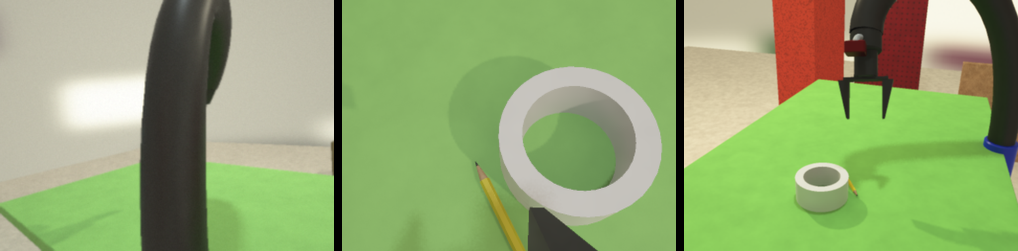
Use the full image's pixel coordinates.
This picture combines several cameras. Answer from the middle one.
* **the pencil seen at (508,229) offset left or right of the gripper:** right 4.1 centimetres
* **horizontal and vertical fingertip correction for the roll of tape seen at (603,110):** right 11.5 centimetres and up 2.7 centimetres
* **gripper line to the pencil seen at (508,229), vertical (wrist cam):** down 5.9 centimetres
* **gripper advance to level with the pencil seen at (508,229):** 12.9 centimetres
